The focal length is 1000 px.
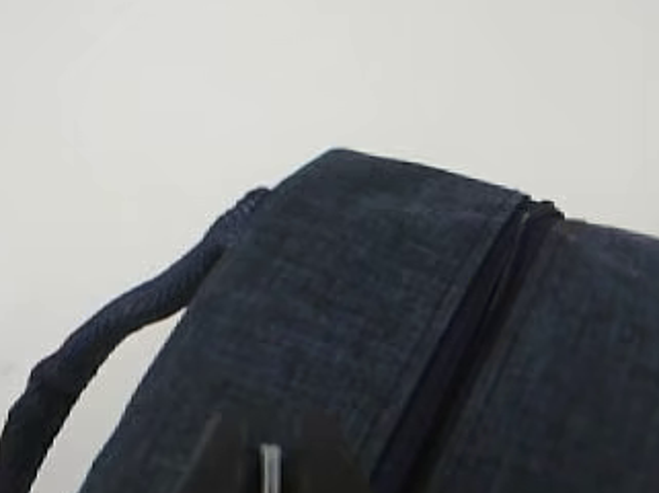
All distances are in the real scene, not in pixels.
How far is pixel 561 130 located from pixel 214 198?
0.564ft

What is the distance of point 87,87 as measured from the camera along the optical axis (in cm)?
59.8

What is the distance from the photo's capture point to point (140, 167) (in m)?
0.540

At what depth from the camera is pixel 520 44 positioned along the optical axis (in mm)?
521

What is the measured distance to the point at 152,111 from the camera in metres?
0.566

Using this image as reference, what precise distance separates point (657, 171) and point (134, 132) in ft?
0.908

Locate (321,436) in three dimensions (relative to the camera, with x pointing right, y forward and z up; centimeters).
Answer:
(-0.1, 11.5, -2.2)

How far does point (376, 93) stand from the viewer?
0.526m

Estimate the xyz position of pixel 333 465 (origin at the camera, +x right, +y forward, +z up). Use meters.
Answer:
(0.000, 0.103, -0.023)

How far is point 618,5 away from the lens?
1.703ft

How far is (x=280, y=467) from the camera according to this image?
0.104 meters

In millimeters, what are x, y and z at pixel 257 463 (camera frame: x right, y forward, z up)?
(-8, 104, -23)

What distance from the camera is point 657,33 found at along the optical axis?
0.500m

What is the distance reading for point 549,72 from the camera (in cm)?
50.3
